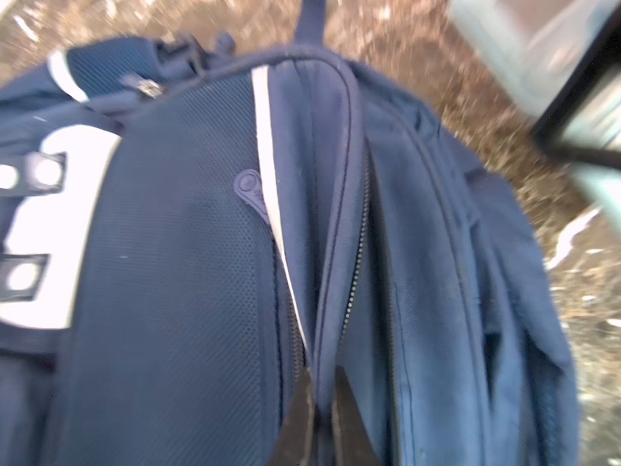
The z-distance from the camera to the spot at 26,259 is 6.1 inches.
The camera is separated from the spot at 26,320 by 5.7 inches.
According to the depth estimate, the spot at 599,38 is 2.5 inches from the camera.
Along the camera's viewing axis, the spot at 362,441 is 2.4 inches out.
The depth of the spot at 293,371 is 4.2 inches.
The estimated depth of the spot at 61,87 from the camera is 7.5 inches.
